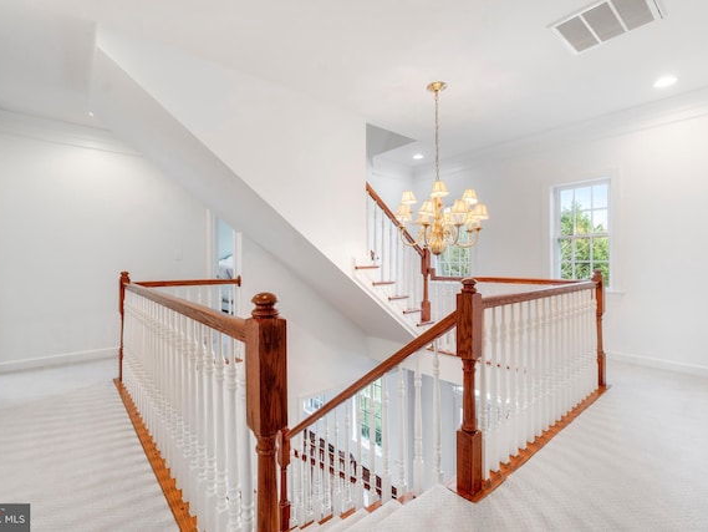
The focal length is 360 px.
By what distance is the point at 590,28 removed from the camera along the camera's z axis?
99.3 inches

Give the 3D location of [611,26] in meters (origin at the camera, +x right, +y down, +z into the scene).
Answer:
(1.74, -1.62, 2.52)

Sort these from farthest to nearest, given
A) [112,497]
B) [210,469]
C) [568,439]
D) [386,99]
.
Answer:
1. [386,99]
2. [568,439]
3. [112,497]
4. [210,469]

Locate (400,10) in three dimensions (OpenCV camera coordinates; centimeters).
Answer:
(28, -159, 227)

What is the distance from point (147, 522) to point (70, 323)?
3.38m

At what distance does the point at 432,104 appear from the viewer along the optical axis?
3.62 meters

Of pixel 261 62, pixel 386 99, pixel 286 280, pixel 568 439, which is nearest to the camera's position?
pixel 568 439

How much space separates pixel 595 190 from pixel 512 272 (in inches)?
52.5

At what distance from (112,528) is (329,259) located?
236 centimetres

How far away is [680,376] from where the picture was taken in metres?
3.54

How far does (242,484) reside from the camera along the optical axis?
1206 millimetres

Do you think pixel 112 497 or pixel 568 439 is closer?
pixel 112 497

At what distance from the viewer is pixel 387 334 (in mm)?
4552

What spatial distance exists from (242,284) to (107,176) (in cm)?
215

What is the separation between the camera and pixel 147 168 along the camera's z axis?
4.53 meters

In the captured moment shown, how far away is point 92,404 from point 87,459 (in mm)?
927

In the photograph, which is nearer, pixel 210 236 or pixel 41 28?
pixel 41 28

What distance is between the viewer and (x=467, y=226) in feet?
11.0

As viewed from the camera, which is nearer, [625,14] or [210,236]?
[625,14]

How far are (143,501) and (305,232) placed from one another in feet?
7.06

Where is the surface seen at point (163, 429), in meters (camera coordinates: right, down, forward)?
(-1.03, 0.88, 1.92)

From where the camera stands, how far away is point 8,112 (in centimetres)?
363

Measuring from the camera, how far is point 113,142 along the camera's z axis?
428 centimetres
